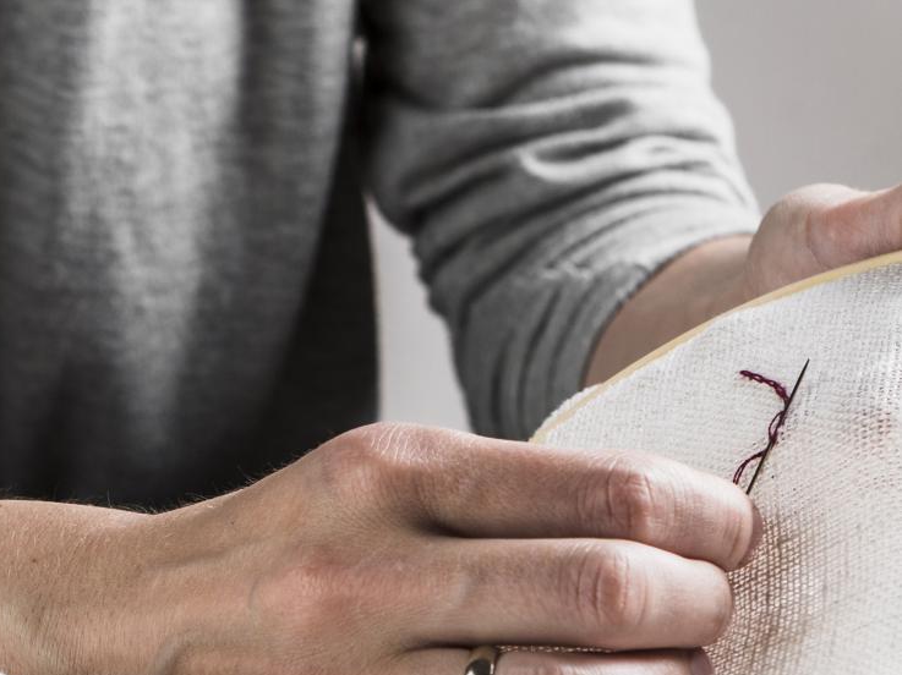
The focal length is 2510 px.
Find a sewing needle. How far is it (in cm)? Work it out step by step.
Location: (777, 431)
Edge pixels: (748, 494), (809, 358)
Size in the image = sqrt((809 - 748)**2 + (494 - 358)**2) = 149 px
Real size ~ 2.8 cm
Depth = focal length * real size / size in the image = 2510 * 2.8 / 149 = 47.2 cm
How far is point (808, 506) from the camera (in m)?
0.467
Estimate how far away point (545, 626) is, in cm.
44.8
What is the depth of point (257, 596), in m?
0.476
